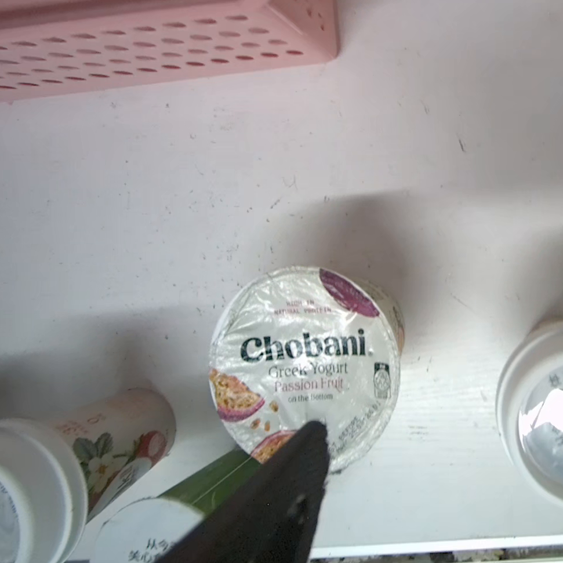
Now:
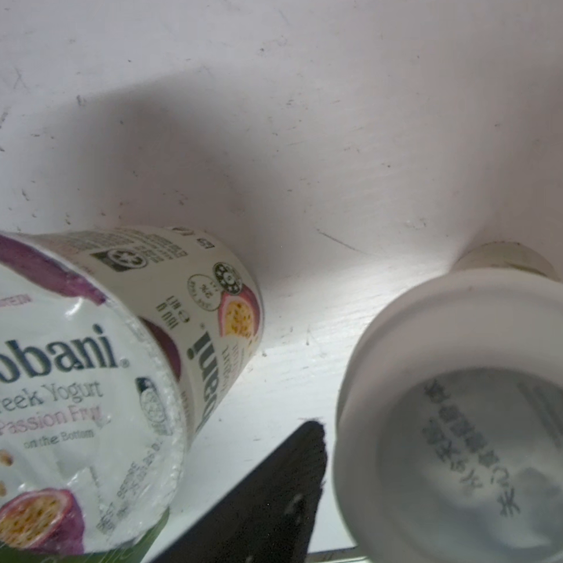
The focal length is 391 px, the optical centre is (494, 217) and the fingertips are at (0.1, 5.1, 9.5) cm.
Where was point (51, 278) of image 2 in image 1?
[351, 299]
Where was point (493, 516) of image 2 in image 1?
out of view
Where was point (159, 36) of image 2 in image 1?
[384, 171]
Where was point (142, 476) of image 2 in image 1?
[360, 426]
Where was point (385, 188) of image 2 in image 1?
[498, 273]
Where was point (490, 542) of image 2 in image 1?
out of view
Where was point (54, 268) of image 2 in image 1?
[357, 294]
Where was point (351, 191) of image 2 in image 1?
[477, 272]
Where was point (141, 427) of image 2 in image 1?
[368, 393]
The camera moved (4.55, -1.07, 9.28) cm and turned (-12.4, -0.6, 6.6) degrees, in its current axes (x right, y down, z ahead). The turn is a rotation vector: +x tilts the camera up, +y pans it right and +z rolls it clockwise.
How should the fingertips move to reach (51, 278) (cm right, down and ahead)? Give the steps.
Same point in image 1: (351, 299)
Lens distortion: small
With the camera's turn undone = (351, 299) rotated by (12.4, 0.6, -6.6) degrees = (364, 228)
Disparity in x = 364 − 51 = 313 px
Pixels from centre = 364 − 494 = -130 px
Depth = (focal length × move right − pixels from centre × move ahead) ÷ disparity = (391 × 4.55 − (-130) × 9.28) ÷ 313 = (1779.05 − (-1206.4)) ÷ 313 = 2985.45 ÷ 313 = 9.5 cm
Right of the camera = (x − centre x) × depth ÷ focal length = (51 − 494) × 9.5 ÷ 391 = -10.8 cm
Down from the camera = (y − centre y) × depth ÷ focal length = (278 − 217) × 9.5 ÷ 391 = 1.5 cm
Offset = (right, down, depth) − fingertips = (-10.8, 1.5, 9.5) − (0.1, 5.1, 9.5) = (-10.9, -3.6, 0.0) cm
Between the fingers? no
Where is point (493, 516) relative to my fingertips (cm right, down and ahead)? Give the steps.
Same point in image 1: out of view, so can't triangulate
Depth ≈ 8.3 cm
Right of the camera ≈ 0.0 cm
Down from the camera ≈ 5.9 cm
Offset = (right, down, depth) − fingertips = (0.0, 5.9, 8.3) − (0.1, 5.1, 9.5) = (-0.1, 0.8, -1.2) cm
Between the fingers? yes
